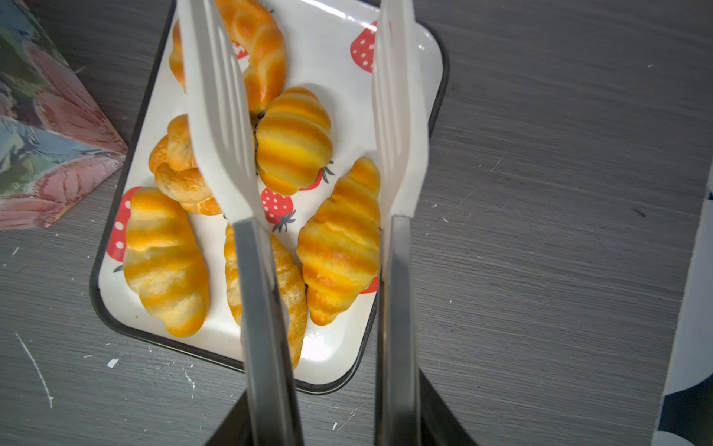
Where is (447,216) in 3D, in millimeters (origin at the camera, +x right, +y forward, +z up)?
(109, 262, 9)

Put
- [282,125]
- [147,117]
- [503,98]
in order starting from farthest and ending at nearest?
1. [503,98]
2. [147,117]
3. [282,125]

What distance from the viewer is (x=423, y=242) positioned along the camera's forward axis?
0.861 feet

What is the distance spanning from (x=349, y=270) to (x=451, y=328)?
0.142 m

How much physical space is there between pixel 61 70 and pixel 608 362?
61.1 centimetres

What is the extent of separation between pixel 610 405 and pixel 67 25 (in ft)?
2.203

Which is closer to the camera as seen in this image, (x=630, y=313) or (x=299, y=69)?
(x=299, y=69)

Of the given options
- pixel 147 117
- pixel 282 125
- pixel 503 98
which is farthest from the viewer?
pixel 503 98

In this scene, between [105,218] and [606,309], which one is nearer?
[105,218]

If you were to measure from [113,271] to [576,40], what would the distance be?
51.7 centimetres

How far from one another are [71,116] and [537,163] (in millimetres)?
431

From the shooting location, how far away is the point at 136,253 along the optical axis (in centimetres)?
21.5

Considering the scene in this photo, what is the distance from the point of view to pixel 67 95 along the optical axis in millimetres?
212

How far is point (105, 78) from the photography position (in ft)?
0.802

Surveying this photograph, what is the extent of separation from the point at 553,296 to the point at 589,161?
5.49 inches

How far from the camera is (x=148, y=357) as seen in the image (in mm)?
255

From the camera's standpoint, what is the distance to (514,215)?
0.869 feet

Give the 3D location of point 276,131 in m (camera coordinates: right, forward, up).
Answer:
(-0.055, 0.205, 0.071)

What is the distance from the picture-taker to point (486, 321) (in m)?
0.267

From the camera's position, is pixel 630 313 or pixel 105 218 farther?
pixel 630 313

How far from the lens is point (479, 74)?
0.852 ft

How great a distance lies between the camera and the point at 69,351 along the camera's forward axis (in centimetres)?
25.2

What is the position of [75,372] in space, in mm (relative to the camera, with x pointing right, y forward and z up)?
(-272, 253, -140)
